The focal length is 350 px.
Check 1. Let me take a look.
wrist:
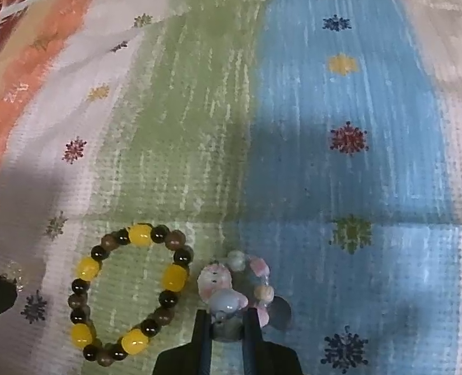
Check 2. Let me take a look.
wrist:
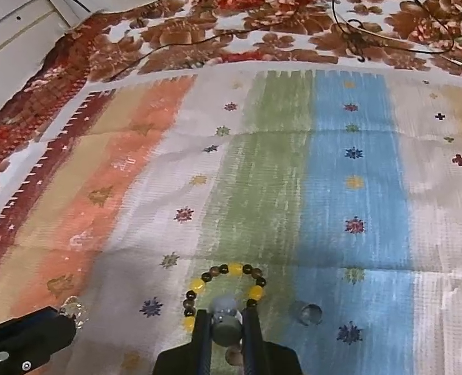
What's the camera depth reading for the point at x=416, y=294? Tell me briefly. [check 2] 27.3cm.
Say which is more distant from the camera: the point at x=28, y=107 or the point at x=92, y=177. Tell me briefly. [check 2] I think the point at x=28, y=107.
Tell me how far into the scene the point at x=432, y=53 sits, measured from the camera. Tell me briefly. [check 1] It's 20.9cm away.
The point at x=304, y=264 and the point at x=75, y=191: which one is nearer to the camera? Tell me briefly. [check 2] Closer: the point at x=304, y=264
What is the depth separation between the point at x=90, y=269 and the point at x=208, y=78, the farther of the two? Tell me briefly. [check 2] Depth difference is 26.6cm.
